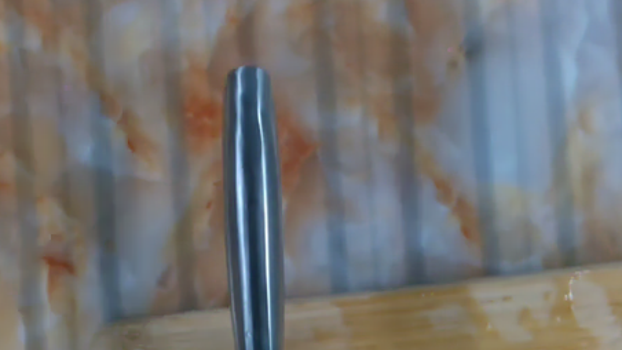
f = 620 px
How far is the surface at column 512, row 342 from where the picture was taken?
(1) 0.316m
(2) 0.462m
(1)
Q: distance between the surface at column 380, row 54 and the surface at column 512, row 342?
(1) 0.041m
(2) 0.321m
(3) 0.162m
(4) 0.081m
(3)
How far does the camera sit from the surface at column 271, row 59?
(1) 0.332m
(2) 0.170m
(3) 0.045m
(4) 0.087m
(1)
For this image, determine the depth of the surface at column 472, row 194.
(1) 0.515m
(2) 0.219m
(3) 0.336m
(4) 0.143m
(3)
